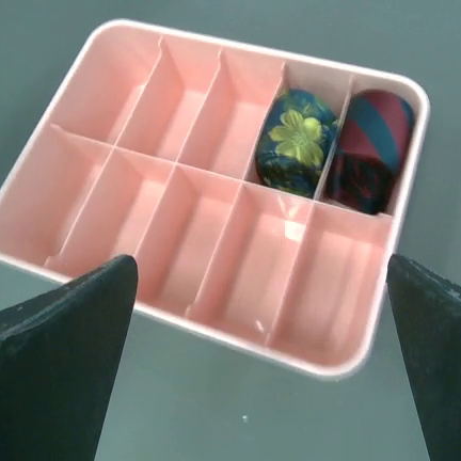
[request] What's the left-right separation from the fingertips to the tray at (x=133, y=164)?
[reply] left by 12.4 cm
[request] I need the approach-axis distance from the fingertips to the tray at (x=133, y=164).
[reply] 20.1 cm
